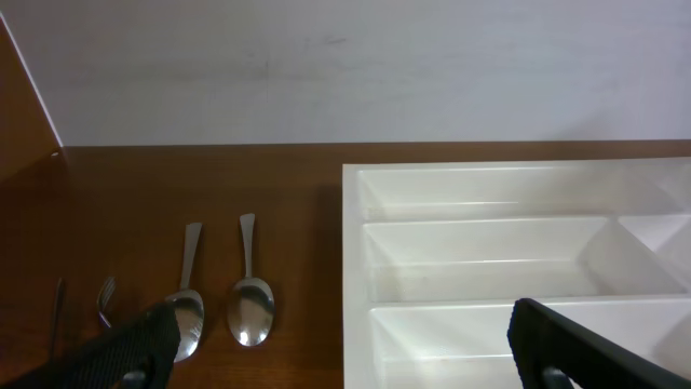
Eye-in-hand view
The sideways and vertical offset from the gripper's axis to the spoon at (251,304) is 3.2 inches to the left and 5.6 inches down.
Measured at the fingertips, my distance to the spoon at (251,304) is 8.9 inches.
